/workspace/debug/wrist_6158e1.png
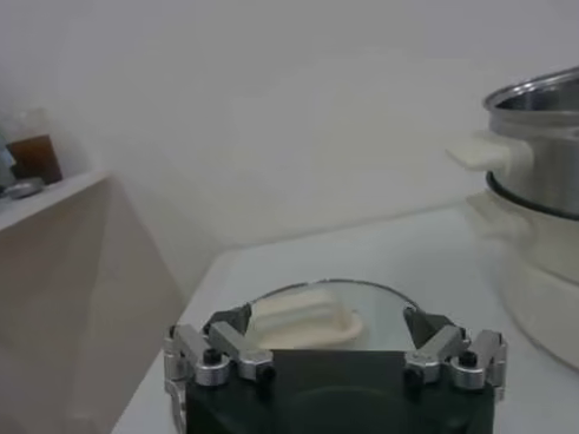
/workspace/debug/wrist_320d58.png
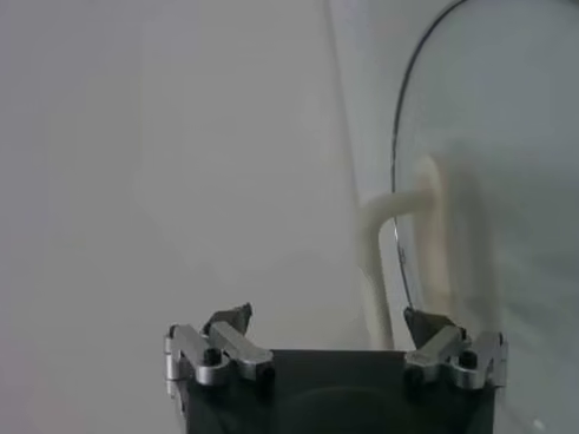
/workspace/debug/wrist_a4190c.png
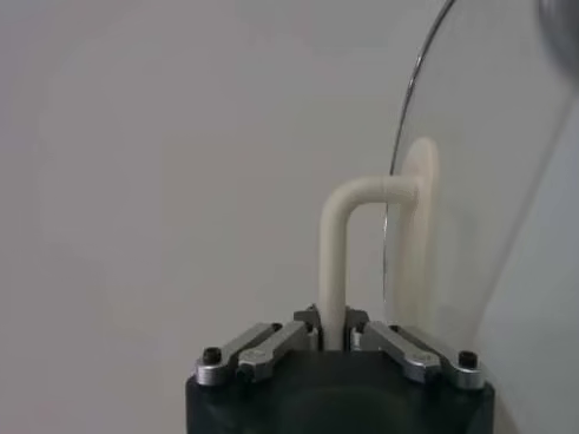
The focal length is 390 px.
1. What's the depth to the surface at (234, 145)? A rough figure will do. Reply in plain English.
Around 0.51 metres.
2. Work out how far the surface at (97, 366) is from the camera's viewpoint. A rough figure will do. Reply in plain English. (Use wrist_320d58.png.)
0.58 metres, roughly.
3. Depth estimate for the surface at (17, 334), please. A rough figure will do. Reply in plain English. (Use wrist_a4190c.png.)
It's about 0.62 metres away.
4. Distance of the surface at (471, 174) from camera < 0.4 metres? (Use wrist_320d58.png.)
Yes
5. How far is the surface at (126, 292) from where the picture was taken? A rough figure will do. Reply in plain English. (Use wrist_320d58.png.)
0.55 metres.
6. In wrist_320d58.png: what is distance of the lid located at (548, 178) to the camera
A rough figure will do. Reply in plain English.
I'd say 0.15 metres.
